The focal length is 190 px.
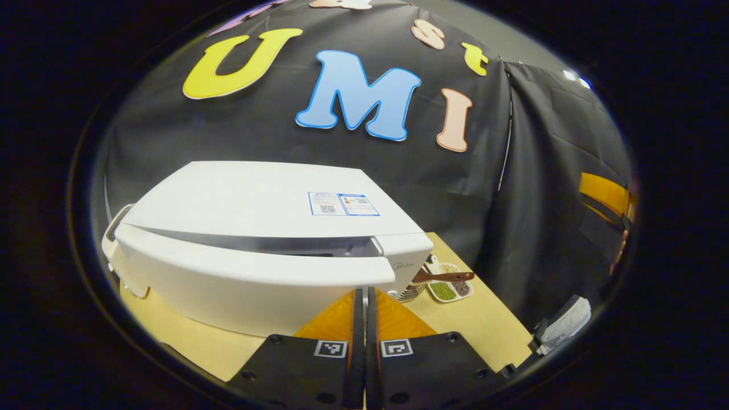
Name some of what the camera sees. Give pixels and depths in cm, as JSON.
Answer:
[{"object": "wooden table", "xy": [478, 318], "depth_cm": 35.9}, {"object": "microwave door", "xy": [250, 281], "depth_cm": 10.6}]

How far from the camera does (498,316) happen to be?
35.8cm

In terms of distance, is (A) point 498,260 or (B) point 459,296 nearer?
(B) point 459,296

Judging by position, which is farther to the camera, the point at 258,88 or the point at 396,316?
the point at 258,88

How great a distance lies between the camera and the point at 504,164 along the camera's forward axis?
709 millimetres

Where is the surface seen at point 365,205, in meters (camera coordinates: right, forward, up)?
(0.002, 0.266, 0.005)

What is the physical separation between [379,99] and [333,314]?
2.009ft

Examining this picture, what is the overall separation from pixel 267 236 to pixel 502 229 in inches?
39.31

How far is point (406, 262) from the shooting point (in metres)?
0.211

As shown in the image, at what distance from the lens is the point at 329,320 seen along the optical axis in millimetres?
89

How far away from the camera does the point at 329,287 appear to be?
0.411 feet

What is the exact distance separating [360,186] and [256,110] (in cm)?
38.0

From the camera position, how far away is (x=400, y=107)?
1.699 feet

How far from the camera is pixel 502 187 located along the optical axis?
739mm

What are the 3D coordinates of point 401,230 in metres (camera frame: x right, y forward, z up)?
(0.046, 0.225, -0.032)

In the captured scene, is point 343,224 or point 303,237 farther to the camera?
point 343,224

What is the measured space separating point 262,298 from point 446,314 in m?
0.466

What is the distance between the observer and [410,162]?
632 mm
